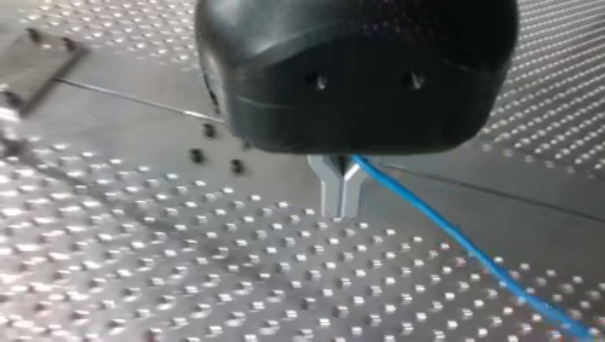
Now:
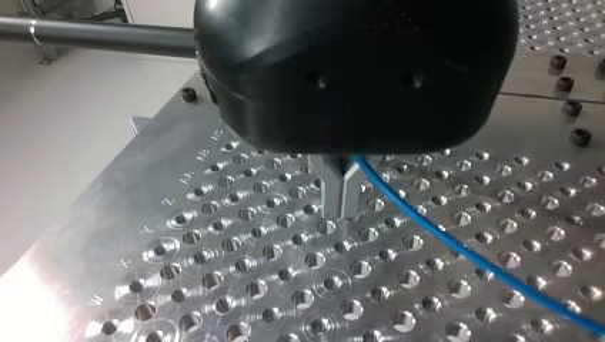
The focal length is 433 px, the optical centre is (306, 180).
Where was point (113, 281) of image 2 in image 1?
out of view
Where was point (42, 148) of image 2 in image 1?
out of view
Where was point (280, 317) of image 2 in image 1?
out of view
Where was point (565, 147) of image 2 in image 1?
[182, 162]
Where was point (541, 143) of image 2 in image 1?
[167, 156]
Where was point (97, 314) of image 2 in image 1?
out of view
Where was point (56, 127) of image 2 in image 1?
out of view
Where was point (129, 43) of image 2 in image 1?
out of view
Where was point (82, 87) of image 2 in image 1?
out of view
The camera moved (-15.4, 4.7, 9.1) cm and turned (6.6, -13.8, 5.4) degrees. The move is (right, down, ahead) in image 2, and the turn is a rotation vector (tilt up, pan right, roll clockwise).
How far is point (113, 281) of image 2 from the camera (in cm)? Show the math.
Same point in image 1: out of view, so can't triangulate
Estimated depth ≈ 18.8 cm
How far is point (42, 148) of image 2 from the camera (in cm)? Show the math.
Same point in image 1: out of view, so can't triangulate
Estimated depth ≈ 143.4 cm
